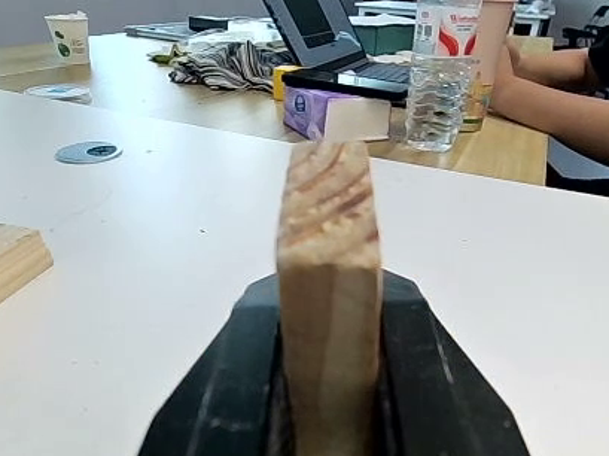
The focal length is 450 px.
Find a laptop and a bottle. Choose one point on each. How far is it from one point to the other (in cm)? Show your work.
Laptop: pixel (310, 15), depth ≈ 83.6 cm
Bottle: pixel (450, 0), depth ≈ 47.0 cm
Gap across the image ≈ 24.3 cm
Depth gap = 83.6 - 47.0 = 36.6 cm
Distance = √(gap across the image² + depth gap²) = √(24.3² + 36.6²) = 43.9 cm
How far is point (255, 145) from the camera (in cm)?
46.1
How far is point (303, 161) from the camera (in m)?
0.077
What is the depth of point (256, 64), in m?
0.800
